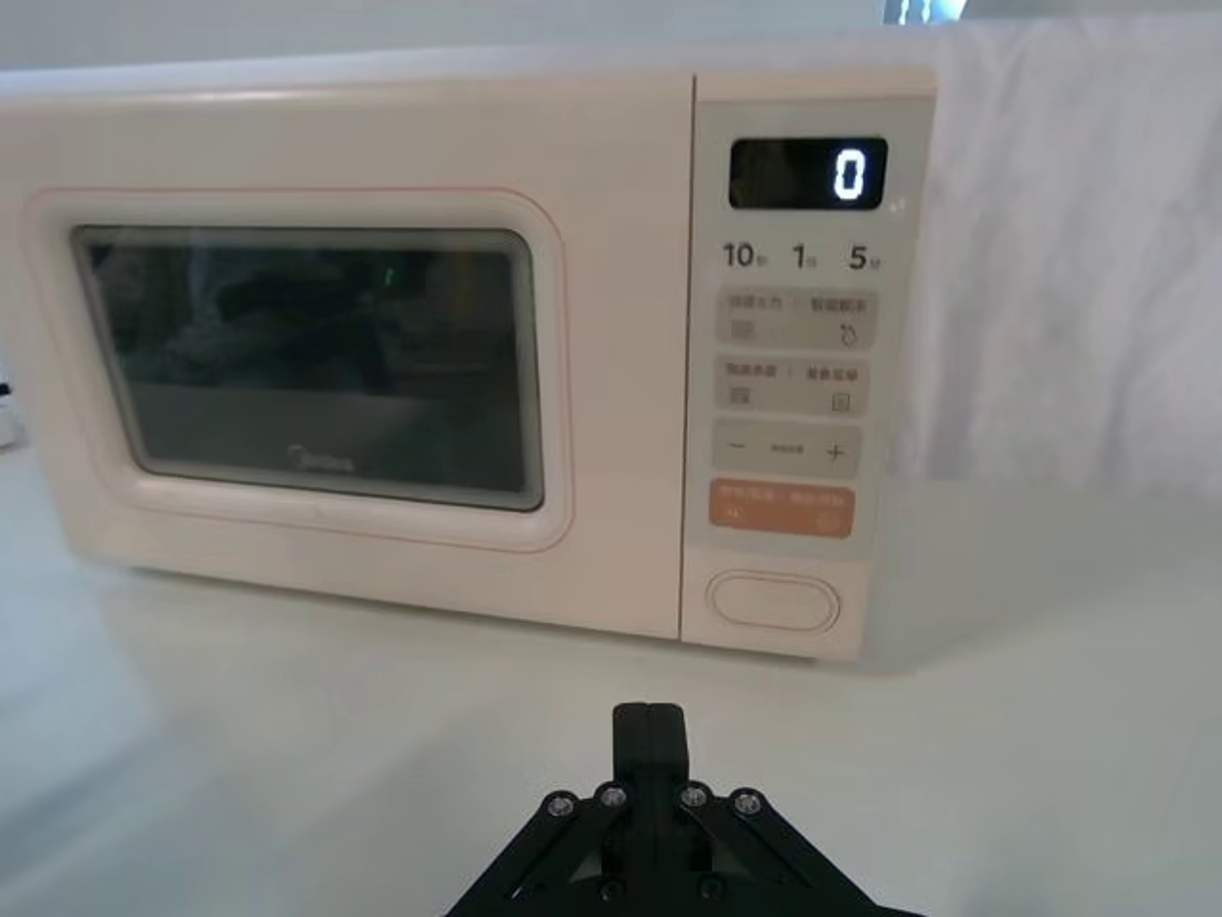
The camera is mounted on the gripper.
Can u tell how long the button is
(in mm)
57
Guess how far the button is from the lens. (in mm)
328
